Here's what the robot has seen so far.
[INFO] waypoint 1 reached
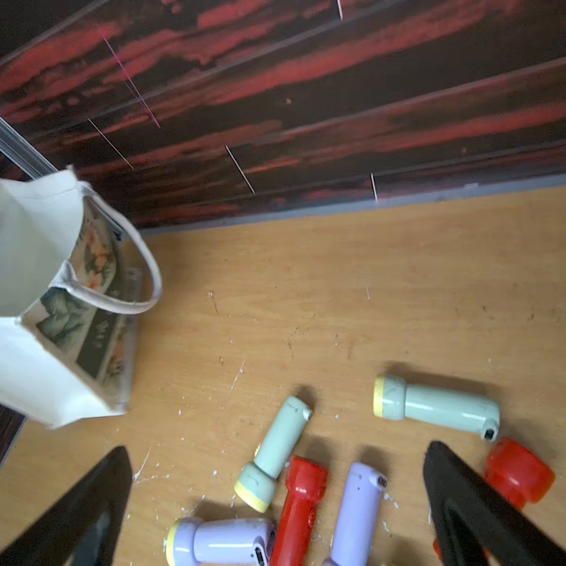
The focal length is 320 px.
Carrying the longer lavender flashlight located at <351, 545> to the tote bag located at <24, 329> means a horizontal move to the left in the frame.
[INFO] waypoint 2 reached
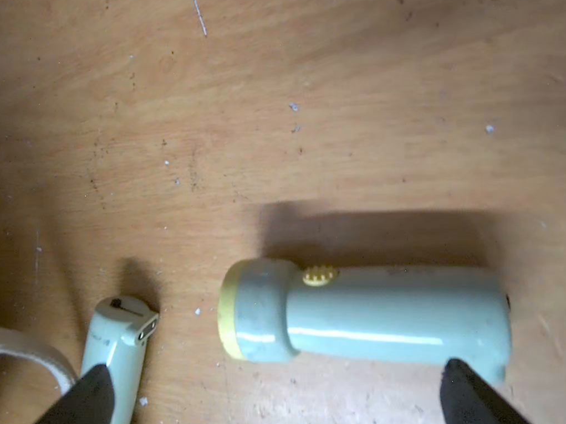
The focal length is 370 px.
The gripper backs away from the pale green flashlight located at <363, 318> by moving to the left.
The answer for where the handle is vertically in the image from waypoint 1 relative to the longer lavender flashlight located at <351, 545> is up.
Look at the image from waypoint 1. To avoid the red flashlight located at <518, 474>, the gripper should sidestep left.
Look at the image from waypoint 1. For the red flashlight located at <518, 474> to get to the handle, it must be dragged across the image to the left.
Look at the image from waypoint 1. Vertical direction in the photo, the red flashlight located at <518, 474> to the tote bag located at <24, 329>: up.
